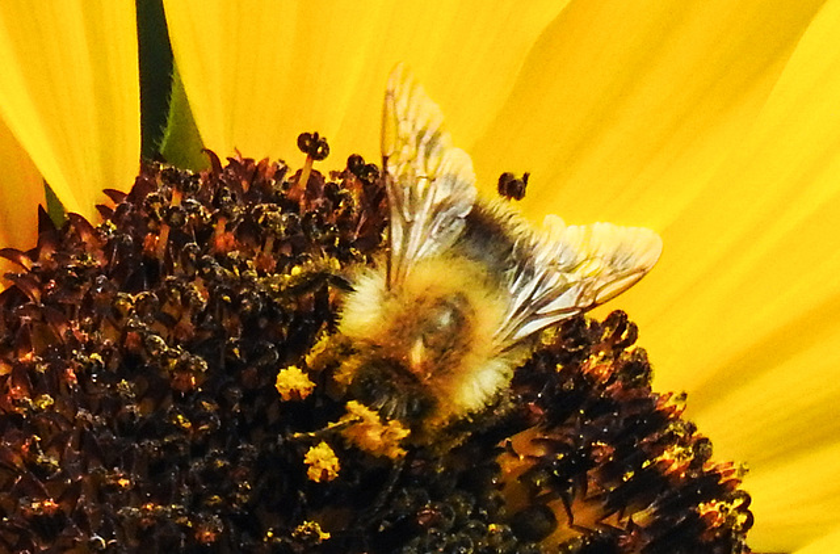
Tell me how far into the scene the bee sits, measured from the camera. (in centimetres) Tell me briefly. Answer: Roughly 8.6 centimeters from the viewpoint.
